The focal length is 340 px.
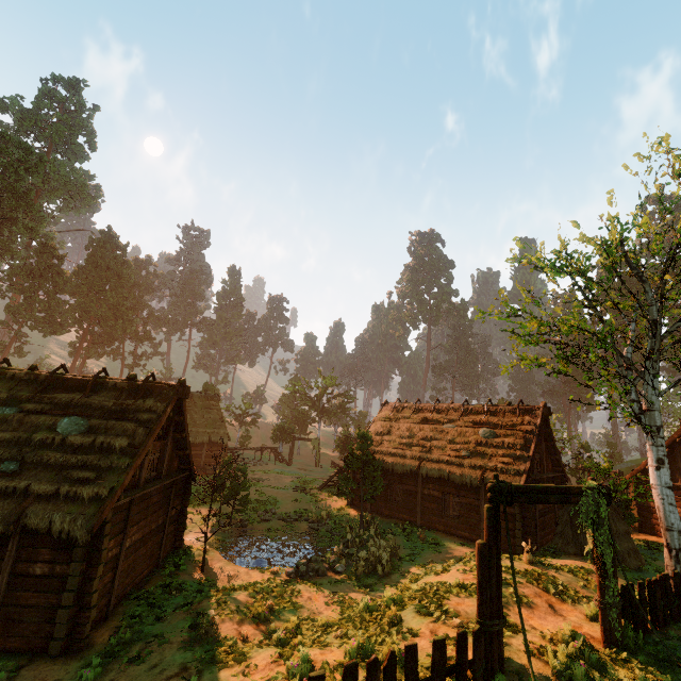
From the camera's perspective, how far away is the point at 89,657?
30.2ft

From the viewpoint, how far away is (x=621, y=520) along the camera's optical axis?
626 inches

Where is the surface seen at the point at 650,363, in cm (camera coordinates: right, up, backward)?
(1252, -92, -1374)

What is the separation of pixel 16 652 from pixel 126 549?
3237mm

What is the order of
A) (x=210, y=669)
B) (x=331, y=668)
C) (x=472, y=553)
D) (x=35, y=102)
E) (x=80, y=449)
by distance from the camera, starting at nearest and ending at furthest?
1. (x=331, y=668)
2. (x=210, y=669)
3. (x=80, y=449)
4. (x=472, y=553)
5. (x=35, y=102)

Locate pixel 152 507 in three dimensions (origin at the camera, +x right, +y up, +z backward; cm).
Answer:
(-764, -677, -1385)

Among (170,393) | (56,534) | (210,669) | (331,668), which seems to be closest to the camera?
(331,668)

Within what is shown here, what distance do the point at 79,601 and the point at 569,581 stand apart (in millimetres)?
15826

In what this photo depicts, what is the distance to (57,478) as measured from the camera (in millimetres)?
10703

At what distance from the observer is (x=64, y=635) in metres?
9.16

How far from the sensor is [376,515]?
23.2 meters

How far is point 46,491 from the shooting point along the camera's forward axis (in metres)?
10.2

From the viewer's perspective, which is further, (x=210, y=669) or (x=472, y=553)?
(x=472, y=553)

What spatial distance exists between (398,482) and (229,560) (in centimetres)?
1132

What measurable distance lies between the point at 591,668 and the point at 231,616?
9.71 metres

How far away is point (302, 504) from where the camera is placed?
84.5 ft

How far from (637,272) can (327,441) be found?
63.8 meters

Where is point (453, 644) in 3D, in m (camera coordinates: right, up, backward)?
(2.65, -7.09, -7.95)

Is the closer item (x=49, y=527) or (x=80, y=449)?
(x=49, y=527)

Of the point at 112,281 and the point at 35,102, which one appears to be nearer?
the point at 112,281

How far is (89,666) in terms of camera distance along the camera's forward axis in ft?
28.4

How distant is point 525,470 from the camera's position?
1809 centimetres

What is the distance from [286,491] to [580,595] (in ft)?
71.6
